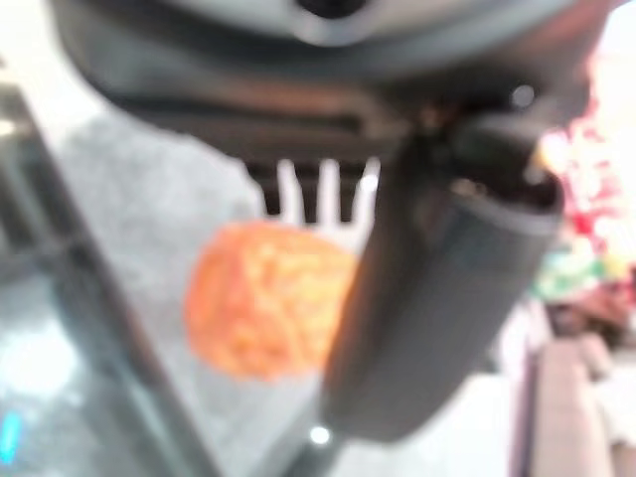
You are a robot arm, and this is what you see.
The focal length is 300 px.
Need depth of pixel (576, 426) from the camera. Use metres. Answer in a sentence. Pixel (576, 426) is at a depth of 1.494 m.
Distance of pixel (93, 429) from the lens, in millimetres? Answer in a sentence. Pixel (93, 429) sits 131 mm from the camera.
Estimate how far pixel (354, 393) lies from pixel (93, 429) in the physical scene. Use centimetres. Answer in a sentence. Between pixel (93, 429) and pixel (354, 393), the distance is 13.2 cm.
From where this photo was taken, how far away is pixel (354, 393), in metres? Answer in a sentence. The distance between the lens and pixel (354, 393) is 0.072 m.
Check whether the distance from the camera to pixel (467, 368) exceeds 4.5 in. nope
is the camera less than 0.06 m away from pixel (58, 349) nope
